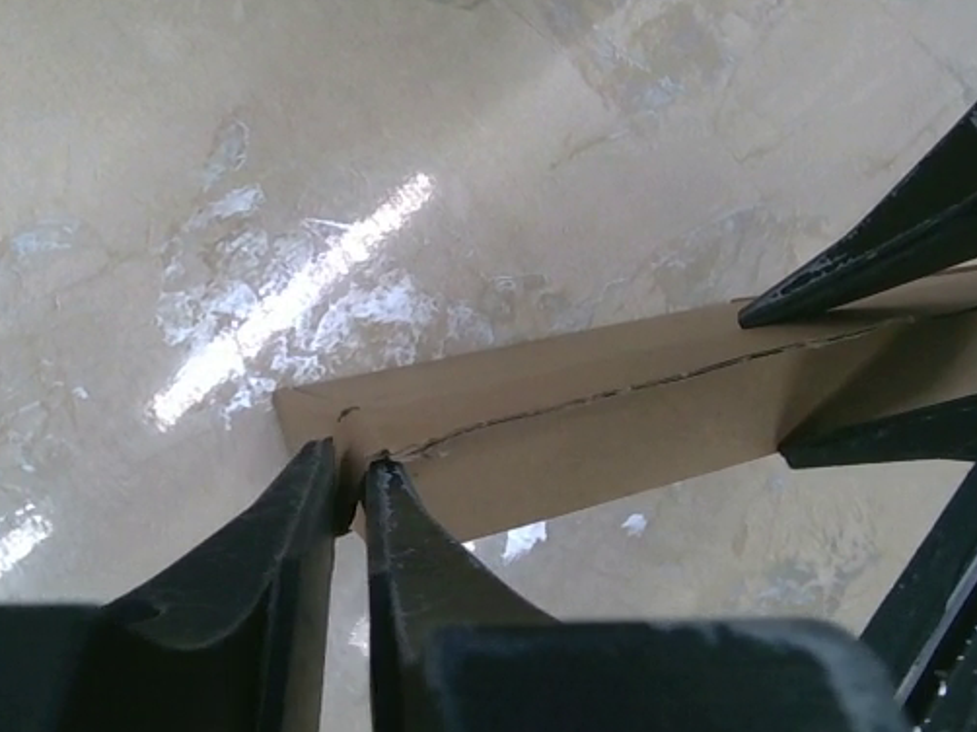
is the cardboard at pixel (538, 431) left of the jaws
Nope.

From the tips of the fingers, how far forward along the approach axis is the cardboard at pixel (538, 431) in mm? A rough figure will do. Digits only.
6

